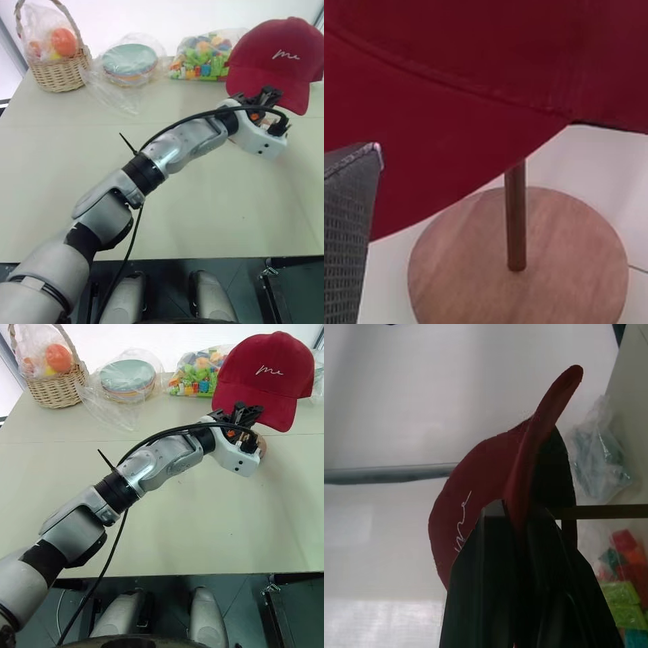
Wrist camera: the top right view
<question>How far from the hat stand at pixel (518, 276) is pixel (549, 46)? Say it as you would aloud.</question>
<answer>twenty centimetres</answer>
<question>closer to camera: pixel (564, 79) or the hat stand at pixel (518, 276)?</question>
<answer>pixel (564, 79)</answer>
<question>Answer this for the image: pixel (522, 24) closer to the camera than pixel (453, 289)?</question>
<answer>yes</answer>
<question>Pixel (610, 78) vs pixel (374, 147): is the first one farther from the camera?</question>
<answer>yes</answer>
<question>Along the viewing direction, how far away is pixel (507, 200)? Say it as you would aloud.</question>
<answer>thirty-three centimetres</answer>
